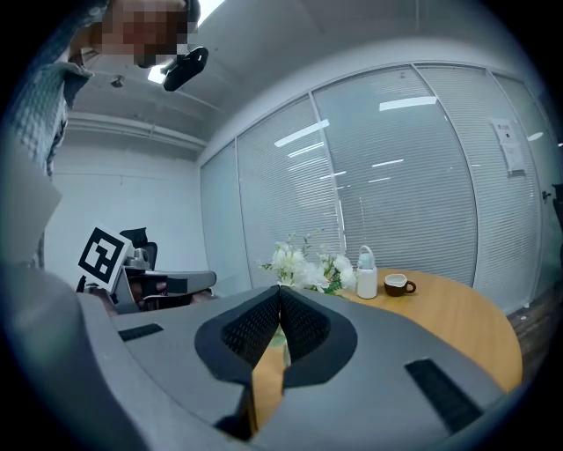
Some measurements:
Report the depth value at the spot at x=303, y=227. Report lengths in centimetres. Around 111.1 centimetres.
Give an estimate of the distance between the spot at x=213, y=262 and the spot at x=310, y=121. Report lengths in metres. Around 2.280 metres.
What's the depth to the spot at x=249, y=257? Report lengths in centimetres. Around 149.2 centimetres.
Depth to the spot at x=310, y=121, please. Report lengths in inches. Around 40.3 inches.
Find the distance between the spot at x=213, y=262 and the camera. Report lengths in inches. Around 77.6 inches.
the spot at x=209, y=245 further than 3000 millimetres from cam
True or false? False.
